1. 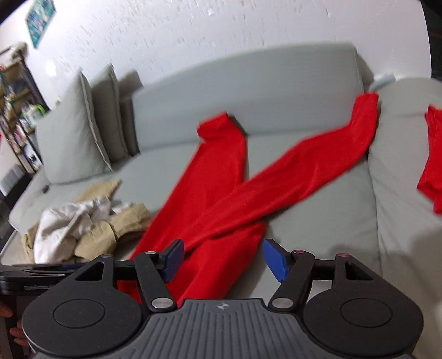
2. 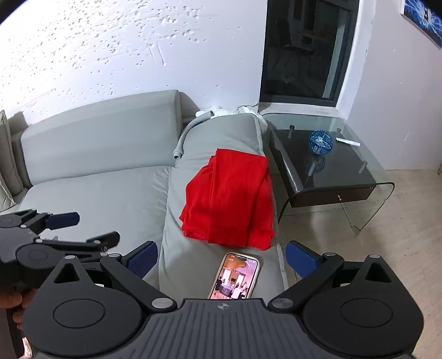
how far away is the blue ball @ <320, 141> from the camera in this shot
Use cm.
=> 64.7
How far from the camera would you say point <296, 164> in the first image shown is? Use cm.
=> 37.3
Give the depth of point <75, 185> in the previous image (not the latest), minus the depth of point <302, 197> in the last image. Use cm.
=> 12.4
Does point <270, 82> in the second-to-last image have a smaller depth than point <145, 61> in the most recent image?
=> Yes
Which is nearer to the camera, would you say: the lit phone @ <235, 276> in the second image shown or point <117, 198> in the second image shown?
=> lit phone @ <235, 276> in the second image shown
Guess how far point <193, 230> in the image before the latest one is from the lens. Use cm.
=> 29.7
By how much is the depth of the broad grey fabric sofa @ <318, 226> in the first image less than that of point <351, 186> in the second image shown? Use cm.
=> 38.2
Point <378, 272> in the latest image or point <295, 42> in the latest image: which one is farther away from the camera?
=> point <295, 42> in the latest image
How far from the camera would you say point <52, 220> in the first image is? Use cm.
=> 33.5
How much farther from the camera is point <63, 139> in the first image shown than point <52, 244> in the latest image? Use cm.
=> 56.2
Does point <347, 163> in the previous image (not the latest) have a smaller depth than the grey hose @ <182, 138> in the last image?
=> Yes
